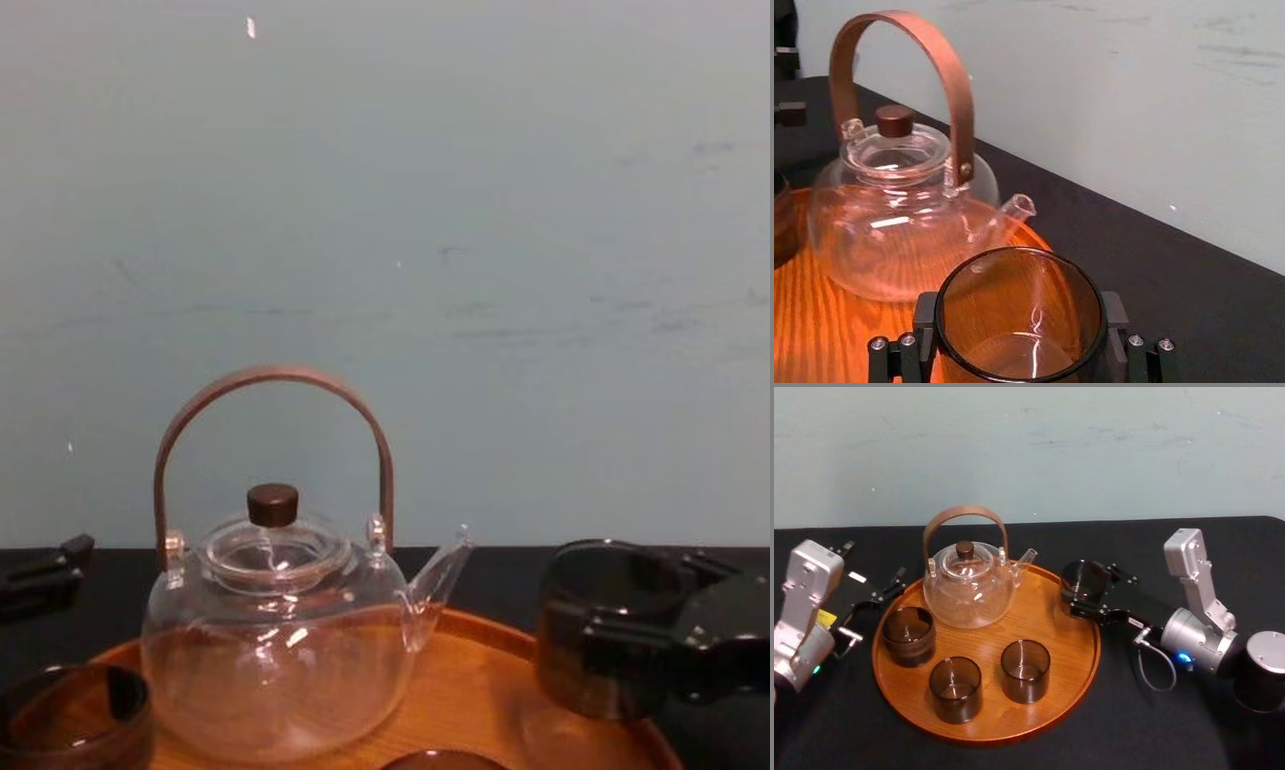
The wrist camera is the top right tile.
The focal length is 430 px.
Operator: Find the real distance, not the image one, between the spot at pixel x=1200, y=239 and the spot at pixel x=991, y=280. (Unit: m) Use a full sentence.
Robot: The direct distance between the spot at pixel x=1200, y=239 and the spot at pixel x=991, y=280 works out to 0.273 meters.
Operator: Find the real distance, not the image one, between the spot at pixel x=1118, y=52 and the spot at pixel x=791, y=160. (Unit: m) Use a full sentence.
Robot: The direct distance between the spot at pixel x=1118, y=52 and the spot at pixel x=791, y=160 works out to 0.385 meters.
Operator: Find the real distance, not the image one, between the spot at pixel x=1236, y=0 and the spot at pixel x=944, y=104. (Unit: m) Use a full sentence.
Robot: The direct distance between the spot at pixel x=1236, y=0 and the spot at pixel x=944, y=104 works out to 0.391 meters.
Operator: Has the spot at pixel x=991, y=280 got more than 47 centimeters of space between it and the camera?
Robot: No.
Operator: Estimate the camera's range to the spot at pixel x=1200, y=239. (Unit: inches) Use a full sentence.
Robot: From where the picture was taken, the spot at pixel x=1200, y=239 is about 15.9 inches away.
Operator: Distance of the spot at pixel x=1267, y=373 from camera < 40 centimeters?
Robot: Yes.
